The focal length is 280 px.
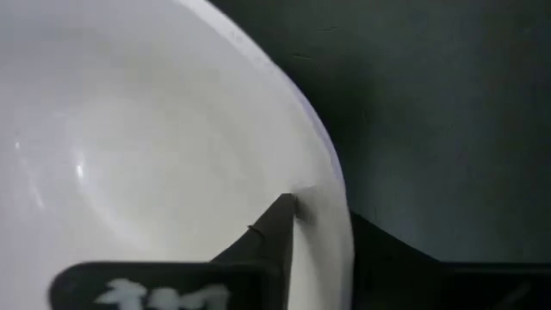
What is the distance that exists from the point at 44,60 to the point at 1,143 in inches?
1.88

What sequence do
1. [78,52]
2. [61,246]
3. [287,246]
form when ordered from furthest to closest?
[61,246], [78,52], [287,246]

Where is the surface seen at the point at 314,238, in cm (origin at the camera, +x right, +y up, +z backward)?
(1.4, -2.9, -10.0)

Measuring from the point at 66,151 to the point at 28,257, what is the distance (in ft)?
0.187

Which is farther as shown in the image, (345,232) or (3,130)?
(3,130)

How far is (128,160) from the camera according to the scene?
6.05 inches

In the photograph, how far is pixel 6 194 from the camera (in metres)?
0.138

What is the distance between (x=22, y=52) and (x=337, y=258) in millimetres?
155

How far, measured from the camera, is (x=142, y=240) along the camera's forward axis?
15.2cm

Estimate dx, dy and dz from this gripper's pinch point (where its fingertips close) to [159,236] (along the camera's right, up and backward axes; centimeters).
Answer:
(-7.4, -2.5, -4.3)

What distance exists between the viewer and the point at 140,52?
123 millimetres

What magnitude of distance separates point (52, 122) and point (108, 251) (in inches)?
2.92

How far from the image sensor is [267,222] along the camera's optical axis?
0.077 meters

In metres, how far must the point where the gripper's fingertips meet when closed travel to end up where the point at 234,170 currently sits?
0.045

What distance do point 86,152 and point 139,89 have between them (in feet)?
0.164

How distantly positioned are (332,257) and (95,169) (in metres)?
0.139

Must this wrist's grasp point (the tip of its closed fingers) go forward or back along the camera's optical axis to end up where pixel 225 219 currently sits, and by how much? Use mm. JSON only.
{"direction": "forward", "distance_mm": 34}

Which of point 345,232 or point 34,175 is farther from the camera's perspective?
point 34,175

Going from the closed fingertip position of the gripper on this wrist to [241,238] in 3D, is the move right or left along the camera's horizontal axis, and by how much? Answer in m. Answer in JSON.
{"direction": "left", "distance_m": 0.019}

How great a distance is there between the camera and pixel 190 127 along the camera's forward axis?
0.144m

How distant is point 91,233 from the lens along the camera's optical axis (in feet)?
0.494

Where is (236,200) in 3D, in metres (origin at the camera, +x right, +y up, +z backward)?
(-0.020, -0.021, -0.141)

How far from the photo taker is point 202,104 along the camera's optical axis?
133mm

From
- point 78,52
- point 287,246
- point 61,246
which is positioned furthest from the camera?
point 61,246

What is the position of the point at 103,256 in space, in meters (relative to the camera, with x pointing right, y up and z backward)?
(-0.092, -0.052, -0.147)

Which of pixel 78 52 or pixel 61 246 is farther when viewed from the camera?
pixel 61 246

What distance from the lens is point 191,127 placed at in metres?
0.144
